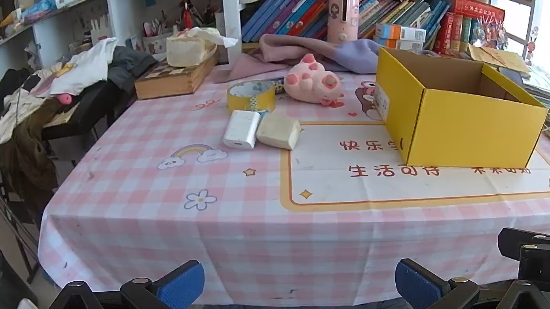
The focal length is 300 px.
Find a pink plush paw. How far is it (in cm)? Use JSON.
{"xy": [311, 81], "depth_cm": 50.8}
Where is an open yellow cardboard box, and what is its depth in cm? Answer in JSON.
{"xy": [470, 124], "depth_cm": 35.0}
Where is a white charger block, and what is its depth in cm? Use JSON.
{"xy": [241, 129], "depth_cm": 40.8}
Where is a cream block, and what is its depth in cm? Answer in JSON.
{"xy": [279, 131], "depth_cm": 40.7}
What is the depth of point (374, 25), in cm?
76.1
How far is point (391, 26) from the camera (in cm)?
71.0
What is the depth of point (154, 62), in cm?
71.6
